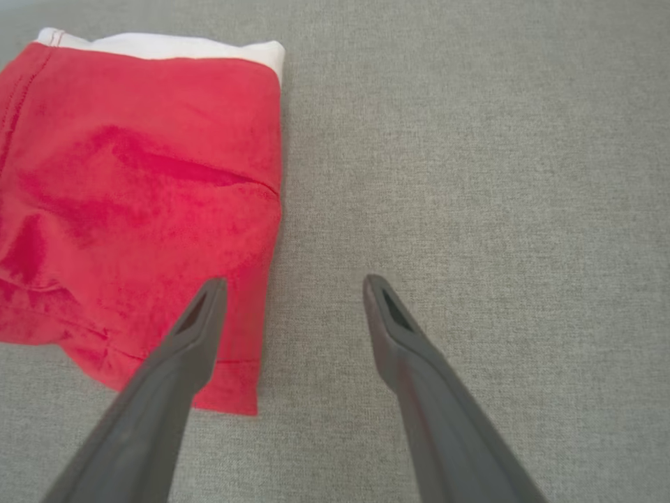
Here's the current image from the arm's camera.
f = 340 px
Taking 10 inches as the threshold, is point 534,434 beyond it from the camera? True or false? false
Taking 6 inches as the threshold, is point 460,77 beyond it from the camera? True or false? true
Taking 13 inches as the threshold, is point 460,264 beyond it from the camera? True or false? false
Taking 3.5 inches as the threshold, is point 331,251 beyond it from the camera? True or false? true
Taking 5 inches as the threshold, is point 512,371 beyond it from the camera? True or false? true
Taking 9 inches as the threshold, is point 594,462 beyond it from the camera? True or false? false
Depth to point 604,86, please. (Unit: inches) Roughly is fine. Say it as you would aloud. eight inches
